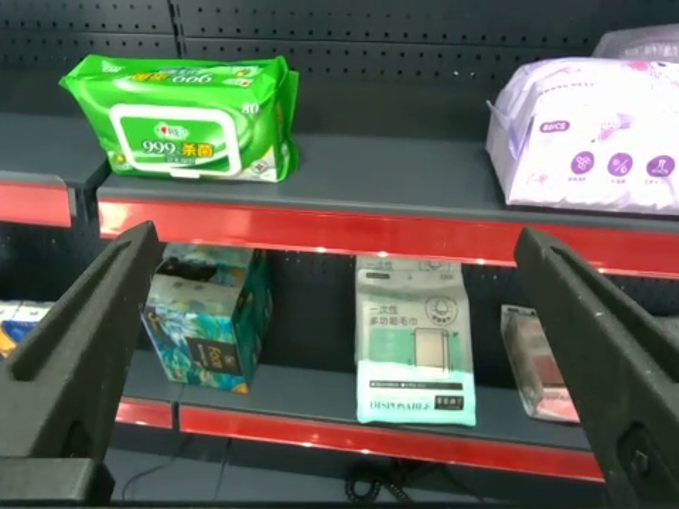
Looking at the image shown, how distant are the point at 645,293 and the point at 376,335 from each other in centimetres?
49.5

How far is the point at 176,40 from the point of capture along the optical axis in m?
0.616

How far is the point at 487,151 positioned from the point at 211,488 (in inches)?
32.65

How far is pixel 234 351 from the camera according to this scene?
24.80 inches

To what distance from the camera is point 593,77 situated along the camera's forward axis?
0.388 meters

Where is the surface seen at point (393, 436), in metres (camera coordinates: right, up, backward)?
(0.078, -0.266, -0.681)

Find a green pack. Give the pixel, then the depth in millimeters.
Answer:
[181, 116], 390 millimeters

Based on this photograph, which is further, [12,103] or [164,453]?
[164,453]

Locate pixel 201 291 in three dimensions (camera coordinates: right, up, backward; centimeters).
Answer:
(-18.4, -5.0, -60.6)

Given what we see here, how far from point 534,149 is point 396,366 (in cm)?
40.0

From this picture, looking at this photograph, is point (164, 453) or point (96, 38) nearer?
point (96, 38)

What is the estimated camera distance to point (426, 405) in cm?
68.3

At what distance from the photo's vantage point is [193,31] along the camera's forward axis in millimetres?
609

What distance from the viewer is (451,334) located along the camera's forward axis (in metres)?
0.711

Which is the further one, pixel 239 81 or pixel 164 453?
pixel 164 453

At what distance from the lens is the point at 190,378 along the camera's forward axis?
690 mm

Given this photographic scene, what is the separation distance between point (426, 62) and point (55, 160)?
18.17 inches

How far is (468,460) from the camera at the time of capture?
2.303ft
